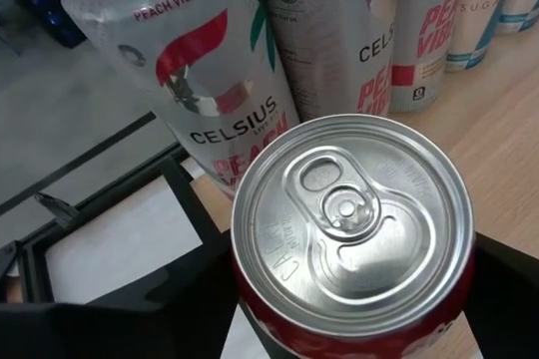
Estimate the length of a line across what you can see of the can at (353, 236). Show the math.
Physical size ≈ 5.4 cm
Edges: (232, 236), (473, 236)
Size in the image = 473 − 232 = 241 px
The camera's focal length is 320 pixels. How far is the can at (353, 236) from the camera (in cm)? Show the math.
Depth = focal length × physical size ÷ size in the image = 320 × 5.4 ÷ 241 = 7.2 cm
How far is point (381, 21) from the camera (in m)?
0.120
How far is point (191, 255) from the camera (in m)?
0.080
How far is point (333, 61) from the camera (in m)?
0.127
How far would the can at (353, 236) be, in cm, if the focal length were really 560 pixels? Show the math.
Depth = focal length × physical size ÷ size in the image = 560 × 5.4 ÷ 241 = 12.5 cm
